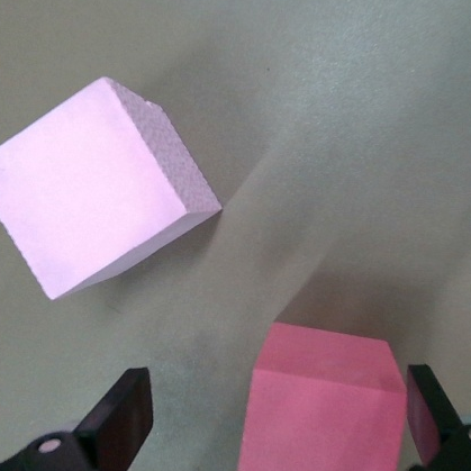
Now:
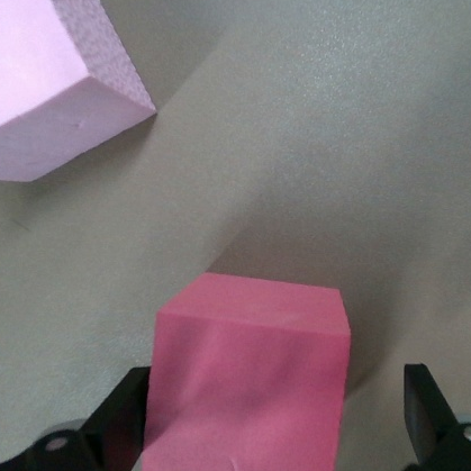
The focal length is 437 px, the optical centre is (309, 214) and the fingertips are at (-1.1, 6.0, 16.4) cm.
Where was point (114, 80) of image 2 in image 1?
[197, 202]
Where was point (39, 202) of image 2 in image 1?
[129, 290]
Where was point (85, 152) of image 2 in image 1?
[165, 245]
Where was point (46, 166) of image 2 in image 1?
[135, 262]
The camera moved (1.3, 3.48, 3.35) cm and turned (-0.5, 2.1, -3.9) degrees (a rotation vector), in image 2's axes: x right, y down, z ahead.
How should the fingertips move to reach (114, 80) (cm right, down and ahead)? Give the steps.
In image 1: (197, 202)
Lens distortion: small
Corrected for the turn = (197, 202) rotated by (0.5, -2.1, 3.9) degrees = (181, 190)
Disparity in y = 190 − 80 = 110 px
Pixels from centre = 190 − 214 = -24 px
Depth = (focal length × move down − pixels from centre × move ahead) / disparity = (437 × 3.48 − (-24) × 3.35) / 110 = (1520.76 − (-80.4)) / 110 = 1601.16 / 110 = 14.6 cm
Right of the camera = (x − centre x) × depth / focal length = (114 − 309) × 14.6 / 437 = -6.5 cm
Down from the camera = (y − centre y) × depth / focal length = (80 − 214) × 14.6 / 437 = -4.5 cm
Offset = (right, down, depth) − fingertips = (-6.5, -4.5, 14.6) − (-1.1, 6.0, 16.4) = (-5.4, -10.5, -1.8) cm
Is that point where the fingertips would close? no
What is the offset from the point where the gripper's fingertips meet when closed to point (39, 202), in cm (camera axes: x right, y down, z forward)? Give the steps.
In image 1: (129, 290)
Lens distortion: small
Corrected for the turn = (129, 290) rotated by (0.5, -2.1, 3.9) degrees = (106, 274)
Disparity in y = 274 − 202 = 72 px
Pixels from centre = 274 − 214 = 60 px
Depth = (focal length × move down − pixels from centre × move ahead) / disparity = (437 × 3.48 − 60 × 3.35) / 72 = (1520.76 − 201) / 72 = 1319.76 / 72 = 18.3 cm
Right of the camera = (x − centre x) × depth / focal length = (39 − 309) × 18.3 / 437 = -11.3 cm
Down from the camera = (y − centre y) × depth / focal length = (202 − 214) × 18.3 / 437 = -0.5 cm
Offset = (right, down, depth) − fingertips = (-11.3, -0.5, 18.3) − (-1.1, 6.0, 16.4) = (-10.2, -6.5, 1.9) cm
Is that point where the fingertips would close? no
